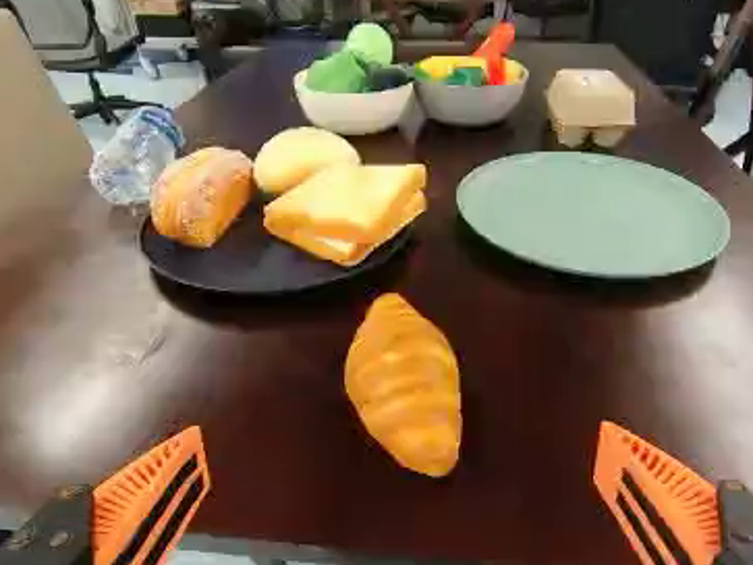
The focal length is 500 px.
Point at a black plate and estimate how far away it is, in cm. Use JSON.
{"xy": [249, 264], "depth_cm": 43.0}
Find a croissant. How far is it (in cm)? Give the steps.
Pixel: (403, 374)
Edge pixels: (368, 431), (451, 347)
Span in the image = sqrt((451 - 368)^2 + (431 - 347)^2) = 118 px
True span ≈ 6.8 cm
Distance from the camera = focal length * true span / span in the image = 500 * 6.8 / 118 = 28.8 cm
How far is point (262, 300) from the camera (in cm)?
39.2
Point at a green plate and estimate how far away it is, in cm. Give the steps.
Pixel: (573, 212)
Edge pixels: (456, 198), (728, 232)
Span in the image = sqrt((728 - 456)^2 + (232 - 198)^2) = 274 px
True span ≈ 25.0 cm
Distance from the camera = focal length * true span / span in the image = 500 * 25.0 / 274 = 45.6 cm
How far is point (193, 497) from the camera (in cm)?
17.3
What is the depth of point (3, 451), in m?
0.283
